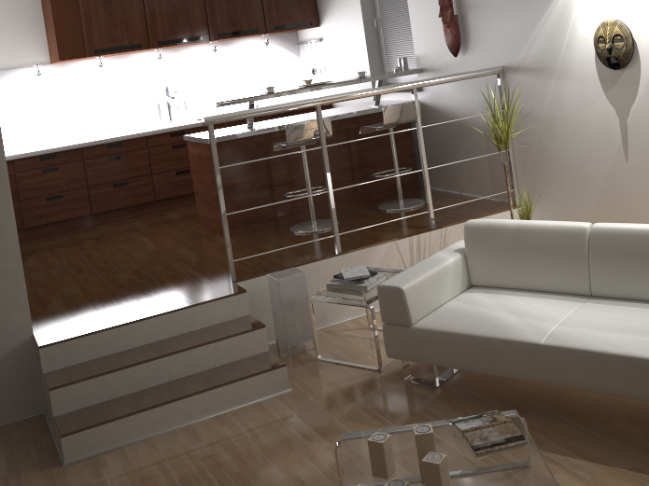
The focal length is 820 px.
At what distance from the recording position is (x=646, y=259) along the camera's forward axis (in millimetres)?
4072

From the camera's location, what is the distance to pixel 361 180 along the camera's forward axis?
23.0 ft

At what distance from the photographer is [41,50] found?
7.89 meters

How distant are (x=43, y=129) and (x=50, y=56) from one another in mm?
729

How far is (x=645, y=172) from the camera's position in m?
5.01

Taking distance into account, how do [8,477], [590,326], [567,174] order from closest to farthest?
[590,326] → [8,477] → [567,174]

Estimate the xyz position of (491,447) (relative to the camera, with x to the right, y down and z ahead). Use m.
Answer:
(0.62, 0.74, 3.24)

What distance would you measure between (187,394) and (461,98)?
131 inches

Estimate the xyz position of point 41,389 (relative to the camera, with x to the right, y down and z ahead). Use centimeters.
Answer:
(-161, 81, 488)

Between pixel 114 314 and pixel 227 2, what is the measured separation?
162 inches

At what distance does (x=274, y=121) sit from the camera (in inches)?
276

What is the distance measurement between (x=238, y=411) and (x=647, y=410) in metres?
2.01

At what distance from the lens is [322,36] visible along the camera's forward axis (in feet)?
27.8

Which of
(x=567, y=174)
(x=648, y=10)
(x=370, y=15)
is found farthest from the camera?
(x=370, y=15)

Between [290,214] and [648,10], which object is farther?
[290,214]

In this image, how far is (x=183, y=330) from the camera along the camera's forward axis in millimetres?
4924

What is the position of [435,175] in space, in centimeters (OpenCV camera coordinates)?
(97, -58, 715)

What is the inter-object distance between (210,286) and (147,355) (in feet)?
2.36

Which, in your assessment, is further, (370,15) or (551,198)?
(370,15)

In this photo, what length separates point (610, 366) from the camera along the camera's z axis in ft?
12.0

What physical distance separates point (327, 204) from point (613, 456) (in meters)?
3.68

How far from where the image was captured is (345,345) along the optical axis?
524 cm

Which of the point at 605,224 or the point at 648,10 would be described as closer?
the point at 605,224
